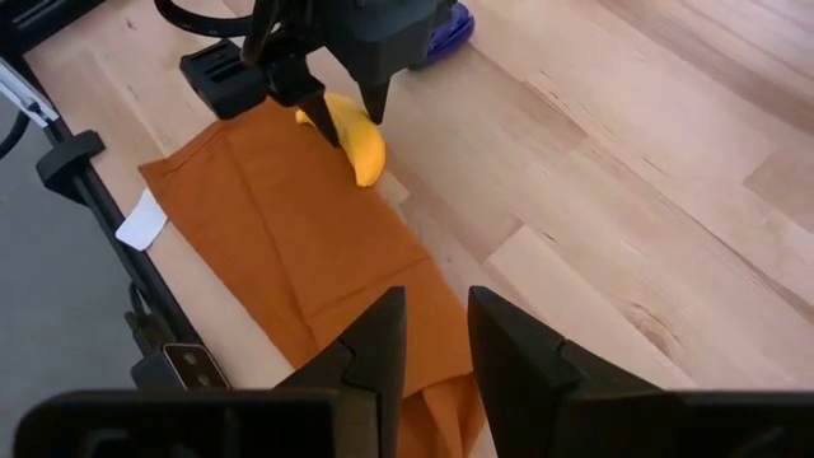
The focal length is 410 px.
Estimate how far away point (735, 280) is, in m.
0.283
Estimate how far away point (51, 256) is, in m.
0.367
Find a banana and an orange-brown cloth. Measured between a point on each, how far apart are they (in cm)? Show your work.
Banana: pixel (360, 135), depth ≈ 32.9 cm
Orange-brown cloth: pixel (307, 246), depth ≈ 32.2 cm
Difference in the image plane ≈ 9.7 cm
Depth difference = 32.9 - 32.2 = 0.7 cm
Straight-line distance = √(difference in the image plane² + depth difference²) = √(9.7² + 0.7²) = 9.7 cm
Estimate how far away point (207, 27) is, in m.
0.257
